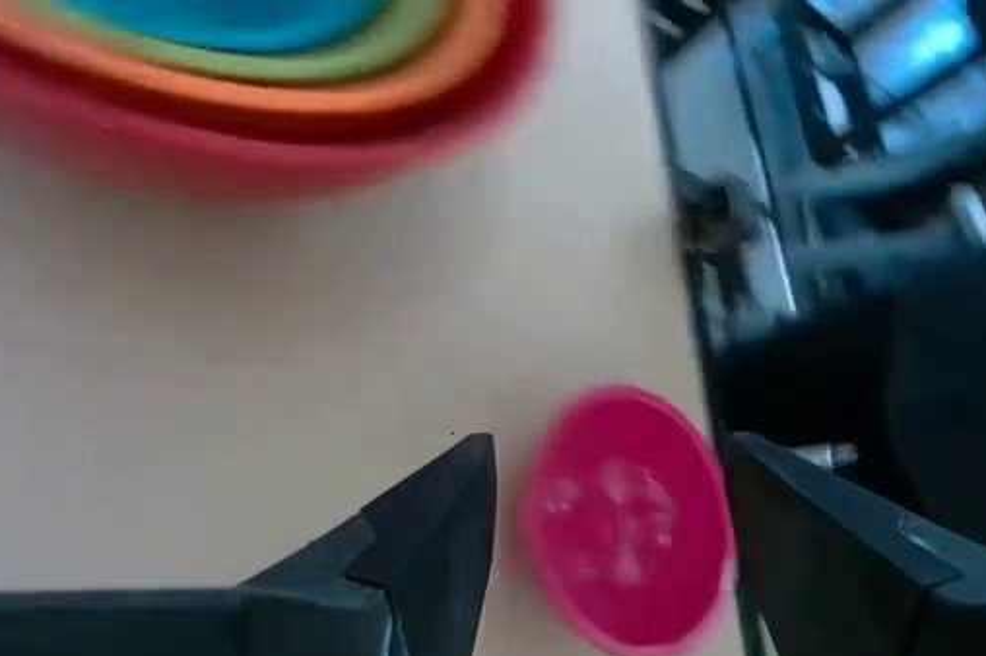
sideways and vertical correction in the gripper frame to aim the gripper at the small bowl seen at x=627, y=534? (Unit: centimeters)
right by 2.6 centimeters and down by 13.3 centimeters

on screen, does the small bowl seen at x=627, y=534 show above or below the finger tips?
below

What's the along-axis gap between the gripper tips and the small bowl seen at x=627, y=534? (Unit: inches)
6.5 inches

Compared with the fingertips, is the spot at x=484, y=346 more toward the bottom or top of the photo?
top

